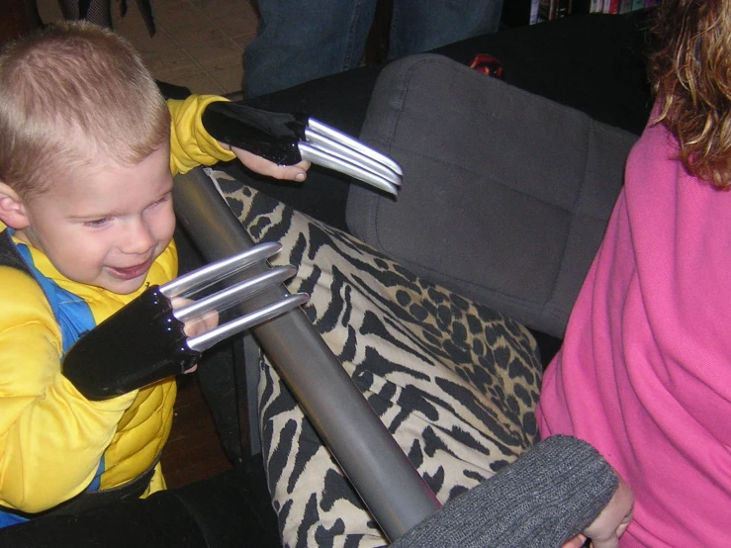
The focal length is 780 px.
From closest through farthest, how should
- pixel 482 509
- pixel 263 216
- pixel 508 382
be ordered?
pixel 482 509, pixel 263 216, pixel 508 382

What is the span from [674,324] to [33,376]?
25.7 inches

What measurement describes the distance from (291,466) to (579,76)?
1.09 m

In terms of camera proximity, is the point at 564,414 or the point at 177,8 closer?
the point at 564,414

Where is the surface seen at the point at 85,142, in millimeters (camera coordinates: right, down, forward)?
(-259, -121, 719)

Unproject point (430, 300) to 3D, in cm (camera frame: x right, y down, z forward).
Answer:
(10, 4, 118)

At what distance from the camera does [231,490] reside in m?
0.95

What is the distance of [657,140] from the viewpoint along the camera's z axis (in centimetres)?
95

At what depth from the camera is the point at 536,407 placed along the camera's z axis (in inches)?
46.3

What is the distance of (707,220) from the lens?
2.75ft

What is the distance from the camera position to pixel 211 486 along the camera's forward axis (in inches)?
36.5

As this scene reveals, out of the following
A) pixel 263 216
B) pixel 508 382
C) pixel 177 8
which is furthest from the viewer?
pixel 177 8

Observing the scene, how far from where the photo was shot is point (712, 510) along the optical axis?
2.89ft

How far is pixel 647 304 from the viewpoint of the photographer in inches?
34.0

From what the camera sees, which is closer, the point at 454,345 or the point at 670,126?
the point at 670,126

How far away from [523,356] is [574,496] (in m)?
0.66

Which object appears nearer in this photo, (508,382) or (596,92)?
(508,382)

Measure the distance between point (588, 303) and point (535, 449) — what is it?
44 cm

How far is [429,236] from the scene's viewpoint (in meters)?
1.18

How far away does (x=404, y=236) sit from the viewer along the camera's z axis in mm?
1161

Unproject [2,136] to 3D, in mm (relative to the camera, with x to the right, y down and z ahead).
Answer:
(-343, -130, 733)

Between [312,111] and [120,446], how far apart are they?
58 centimetres

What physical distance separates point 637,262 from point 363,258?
379mm
